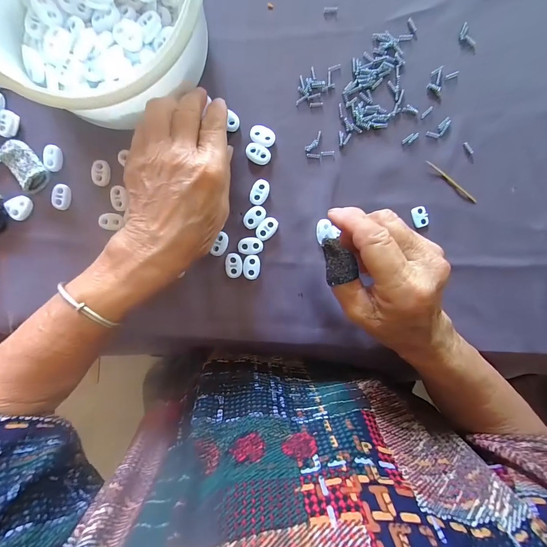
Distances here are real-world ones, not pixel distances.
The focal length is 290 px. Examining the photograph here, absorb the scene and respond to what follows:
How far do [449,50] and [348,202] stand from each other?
157mm

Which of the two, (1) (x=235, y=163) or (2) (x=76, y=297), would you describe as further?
(1) (x=235, y=163)

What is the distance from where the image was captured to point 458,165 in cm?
25.7

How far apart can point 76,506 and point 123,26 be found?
1.094ft

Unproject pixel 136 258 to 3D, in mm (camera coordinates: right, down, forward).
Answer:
(-96, -10, 202)

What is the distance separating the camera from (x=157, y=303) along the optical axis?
0.261 metres

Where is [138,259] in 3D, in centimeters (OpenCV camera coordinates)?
(-9.5, -1.0, 20.2)

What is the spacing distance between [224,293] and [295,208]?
0.104 m

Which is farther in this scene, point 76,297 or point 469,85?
point 469,85

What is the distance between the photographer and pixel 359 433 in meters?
0.214

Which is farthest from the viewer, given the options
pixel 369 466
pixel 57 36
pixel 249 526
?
pixel 57 36

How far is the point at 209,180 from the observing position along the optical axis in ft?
0.657

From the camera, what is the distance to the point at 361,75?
25.3 cm

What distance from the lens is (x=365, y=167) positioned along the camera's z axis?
260 millimetres

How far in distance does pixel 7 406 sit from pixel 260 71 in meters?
0.326

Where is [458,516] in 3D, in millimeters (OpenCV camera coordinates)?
(118, 154, 183)

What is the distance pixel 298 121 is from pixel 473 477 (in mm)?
326

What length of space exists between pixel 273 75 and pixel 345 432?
302 mm

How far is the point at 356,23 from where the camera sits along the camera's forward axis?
250 mm

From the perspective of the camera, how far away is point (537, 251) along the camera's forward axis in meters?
0.268

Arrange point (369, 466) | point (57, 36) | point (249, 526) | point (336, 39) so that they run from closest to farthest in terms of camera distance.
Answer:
point (249, 526) < point (369, 466) < point (57, 36) < point (336, 39)

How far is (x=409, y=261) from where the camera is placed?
7.04 inches

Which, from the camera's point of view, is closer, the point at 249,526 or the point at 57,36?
the point at 249,526
